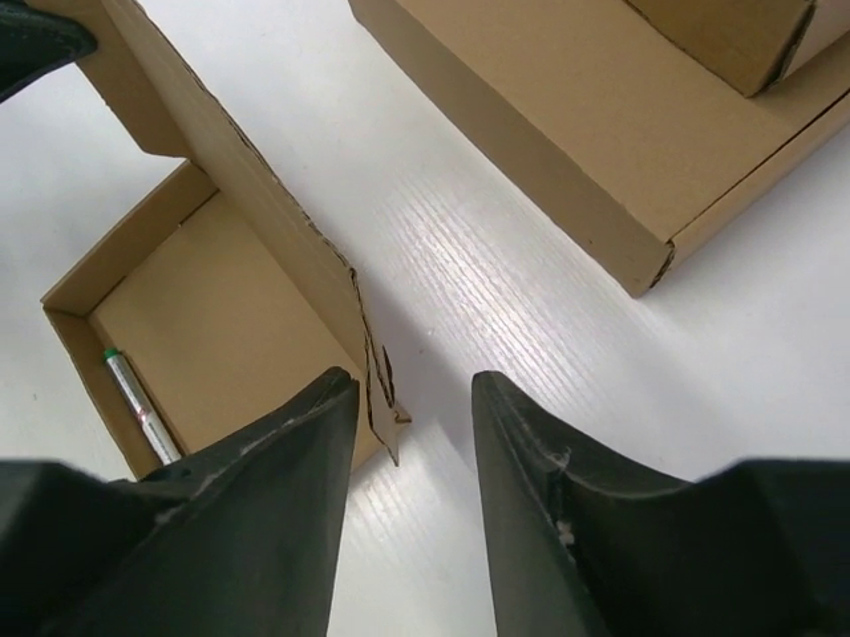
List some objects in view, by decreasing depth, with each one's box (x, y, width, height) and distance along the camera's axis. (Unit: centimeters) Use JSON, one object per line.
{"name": "small cardboard box", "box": [32, 0, 373, 476], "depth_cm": 32.6}
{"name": "silver marker", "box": [104, 349, 78, 115], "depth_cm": 30.5}
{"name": "small cardboard box", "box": [351, 0, 499, 296], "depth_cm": 21.6}
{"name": "small cardboard box", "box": [627, 0, 223, 97], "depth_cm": 18.9}

